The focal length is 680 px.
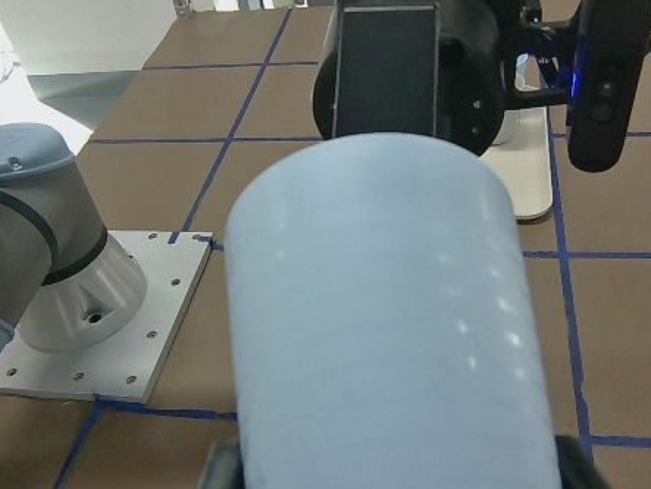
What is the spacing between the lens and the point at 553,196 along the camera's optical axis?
0.85 metres

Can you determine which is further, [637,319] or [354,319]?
[637,319]

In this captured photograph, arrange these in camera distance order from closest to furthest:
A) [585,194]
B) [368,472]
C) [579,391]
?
[368,472] → [579,391] → [585,194]

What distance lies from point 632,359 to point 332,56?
54.7 centimetres

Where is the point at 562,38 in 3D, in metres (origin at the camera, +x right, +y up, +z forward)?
(0.093, 0.081, 0.263)

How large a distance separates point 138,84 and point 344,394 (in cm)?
120.9

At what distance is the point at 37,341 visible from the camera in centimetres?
75.7

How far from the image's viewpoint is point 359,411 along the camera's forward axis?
0.12m

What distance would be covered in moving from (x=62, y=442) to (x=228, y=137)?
0.53 metres

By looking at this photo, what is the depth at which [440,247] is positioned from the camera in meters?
0.13

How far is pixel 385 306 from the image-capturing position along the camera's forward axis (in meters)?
0.12

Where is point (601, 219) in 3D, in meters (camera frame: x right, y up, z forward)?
(0.331, 0.030, 0.811)

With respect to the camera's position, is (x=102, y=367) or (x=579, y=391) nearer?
(x=579, y=391)

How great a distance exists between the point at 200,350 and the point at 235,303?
24.63 inches

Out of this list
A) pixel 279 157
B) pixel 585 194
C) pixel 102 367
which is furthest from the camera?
pixel 279 157

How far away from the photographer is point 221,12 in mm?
1426

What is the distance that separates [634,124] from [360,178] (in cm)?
92.4

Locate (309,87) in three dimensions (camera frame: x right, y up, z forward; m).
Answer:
(-0.027, 0.264, 1.143)

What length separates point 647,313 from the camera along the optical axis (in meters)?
0.70

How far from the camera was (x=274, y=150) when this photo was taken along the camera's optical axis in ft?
3.34

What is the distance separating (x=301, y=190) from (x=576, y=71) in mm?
165

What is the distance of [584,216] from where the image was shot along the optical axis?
0.82 m

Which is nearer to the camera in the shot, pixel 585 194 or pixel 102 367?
pixel 102 367
